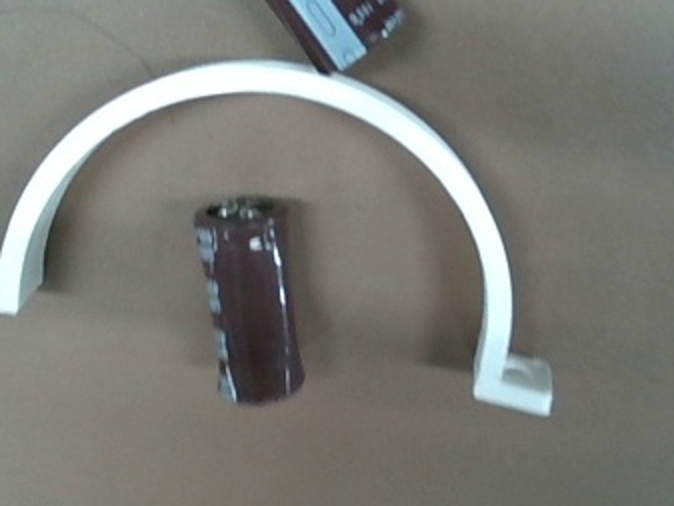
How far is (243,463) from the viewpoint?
288 millimetres

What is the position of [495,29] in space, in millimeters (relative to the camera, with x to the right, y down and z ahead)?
(48, -68, 235)

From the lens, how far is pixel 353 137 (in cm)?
24.7

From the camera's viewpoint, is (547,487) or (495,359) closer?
(495,359)

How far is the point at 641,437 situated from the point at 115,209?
203 mm

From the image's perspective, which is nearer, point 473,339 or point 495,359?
point 495,359

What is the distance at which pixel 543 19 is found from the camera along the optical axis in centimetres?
23.4

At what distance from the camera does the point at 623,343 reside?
0.268 metres

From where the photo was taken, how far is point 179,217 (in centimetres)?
25.7

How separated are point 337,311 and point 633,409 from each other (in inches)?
4.45

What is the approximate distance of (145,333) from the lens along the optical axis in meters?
0.271

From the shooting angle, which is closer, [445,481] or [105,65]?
[105,65]

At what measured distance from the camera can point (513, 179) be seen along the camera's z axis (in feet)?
0.821

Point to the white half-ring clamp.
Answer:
(247, 79)

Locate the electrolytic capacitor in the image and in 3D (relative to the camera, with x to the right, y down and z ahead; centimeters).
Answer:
[255, 301], at (-2.5, 1.5, 23.8)

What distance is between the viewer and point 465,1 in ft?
0.763

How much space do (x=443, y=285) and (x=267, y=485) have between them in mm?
102

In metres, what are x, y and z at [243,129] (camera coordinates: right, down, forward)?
(-0.030, -0.039, 0.247)

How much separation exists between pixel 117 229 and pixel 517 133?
134mm
